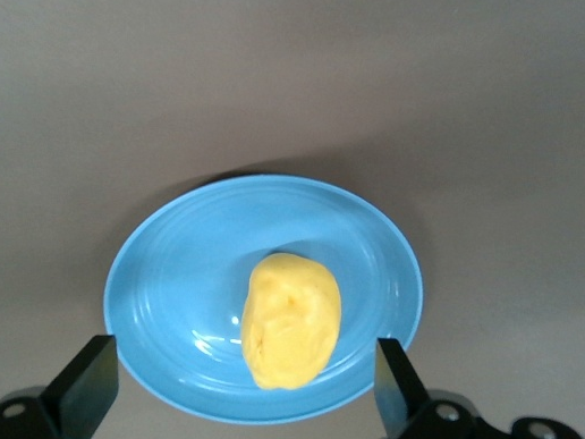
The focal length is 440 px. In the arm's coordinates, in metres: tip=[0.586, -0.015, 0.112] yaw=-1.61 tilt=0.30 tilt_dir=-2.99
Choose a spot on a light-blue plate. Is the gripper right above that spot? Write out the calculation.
Light-blue plate: pixel (177, 287)
Going straight down, the gripper lands at: (247, 214)
Gap right in the picture ≈ -0.047 m
Gap up in the picture ≈ -0.051 m
Picture right, in the arm's axes = (cos(yaw), sin(yaw)) = (cos(-1.61), sin(-1.61)) = (-0.039, -0.999)
Picture up, in the arm's axes = (-sin(yaw), cos(yaw)) = (0.999, -0.039)
Move = gap right · picture right + gap up · picture up = -0.047 · (-0.039, -0.999) + (-0.051) · (0.999, -0.039) = (-0.049, 0.049) m
Target = tip + move = (0.586, -0.015) + (-0.049, 0.049) = (0.537, 0.034) m
Length of the move = √((-0.049)² + 0.049²) = 0.069 m
Lined up (within 0.02 m)? 0.069 ≥ 0.02, so no
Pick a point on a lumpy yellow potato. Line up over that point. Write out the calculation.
Lumpy yellow potato: pixel (293, 310)
Going straight down, the gripper lands at: (247, 214)
Gap right in the picture ≈ 0.024 m
Gap up in the picture ≈ -0.043 m
Picture right, in the arm's axes = (cos(yaw), sin(yaw)) = (cos(-1.61), sin(-1.61)) = (-0.039, -0.999)
Picture up, in the arm's axes = (-sin(yaw), cos(yaw)) = (0.999, -0.039)
Move = gap right · picture right + gap up · picture up = 0.024 · (-0.039, -0.999) + (-0.043) · (0.999, -0.039) = (-0.044, -0.022) m
Target = tip + move = (0.586, -0.015) + (-0.044, -0.022) = (0.542, -0.037) m
Length of the move = √((-0.044)² + (-0.022)²) = 0.049 m
Lined up to begin with (within 0.02 m)? 0.049 ≥ 0.02, so no
